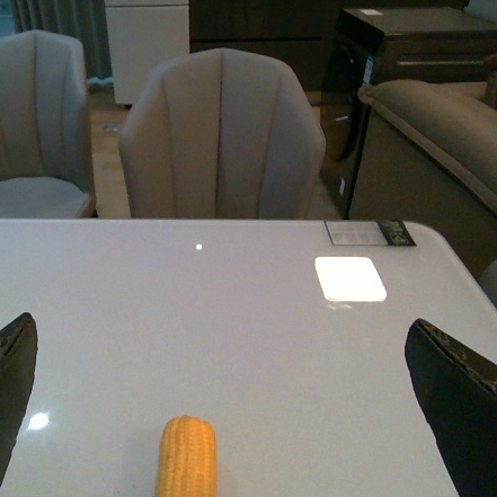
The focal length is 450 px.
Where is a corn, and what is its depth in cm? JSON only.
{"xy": [187, 451], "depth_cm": 37.7}
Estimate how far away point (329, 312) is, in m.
0.624
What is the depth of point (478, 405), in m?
0.078
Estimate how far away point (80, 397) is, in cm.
50.1
